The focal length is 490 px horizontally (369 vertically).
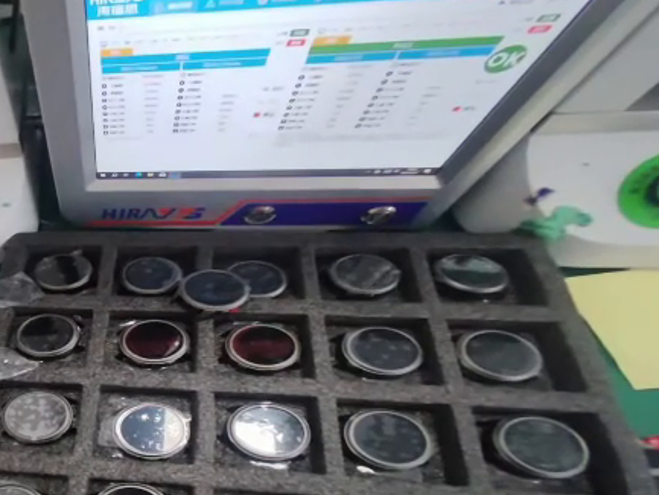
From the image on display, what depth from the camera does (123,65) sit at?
0.29 meters

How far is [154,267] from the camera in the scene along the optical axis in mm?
353

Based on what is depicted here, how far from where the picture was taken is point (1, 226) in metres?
0.33

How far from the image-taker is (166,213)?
0.39 m

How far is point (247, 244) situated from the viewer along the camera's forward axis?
386 millimetres

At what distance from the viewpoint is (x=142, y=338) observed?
0.997 ft

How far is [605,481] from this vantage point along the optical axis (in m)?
0.33

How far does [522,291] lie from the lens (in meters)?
0.43

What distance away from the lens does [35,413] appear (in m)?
0.24
